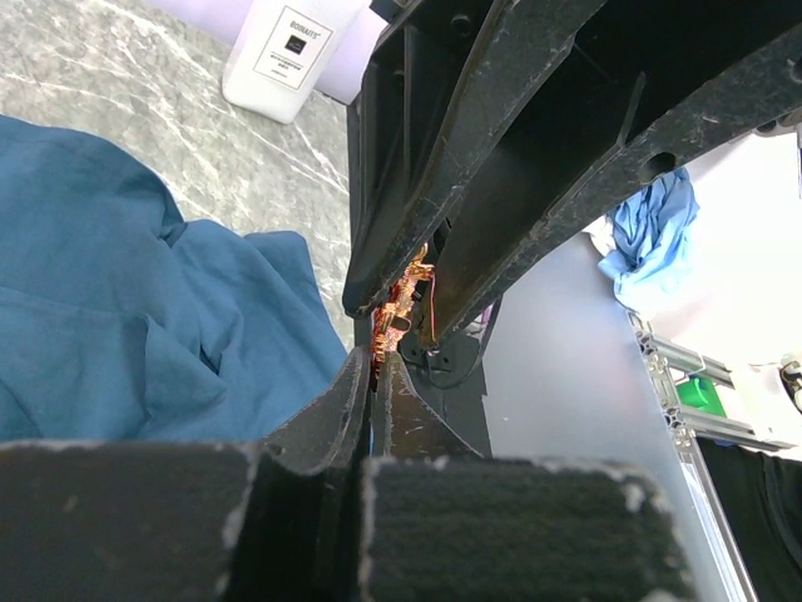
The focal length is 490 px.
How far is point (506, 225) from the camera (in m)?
0.135
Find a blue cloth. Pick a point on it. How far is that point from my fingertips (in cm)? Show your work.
Where the fingertips would meet: pixel (379, 362), depth ≈ 14.9 cm
Blue cloth: pixel (649, 264), depth ≈ 77.5 cm
Forward = object depth - fingertip depth = 77.5 - 14.9 = 62.6 cm
Right of the fingertips ≈ 40.4 cm
Down from the fingertips ≈ -8.2 cm
Distance = √(forward² + right² + down²) = √(62.6² + 40.4² + (-8.2)²) = 75.0 cm
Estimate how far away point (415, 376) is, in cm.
45.7
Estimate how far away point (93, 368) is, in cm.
29.9
